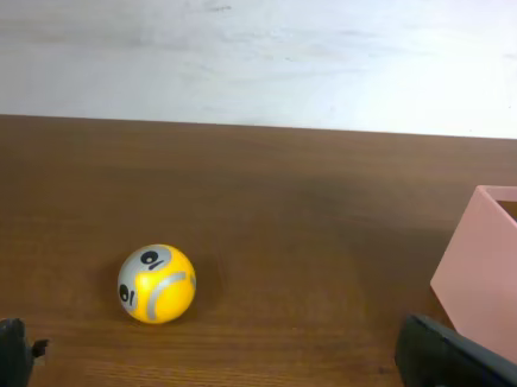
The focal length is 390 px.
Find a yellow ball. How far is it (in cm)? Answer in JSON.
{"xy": [157, 276], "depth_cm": 26.8}
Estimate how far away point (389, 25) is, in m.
0.531
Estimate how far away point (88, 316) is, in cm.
30.2
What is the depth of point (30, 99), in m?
0.620
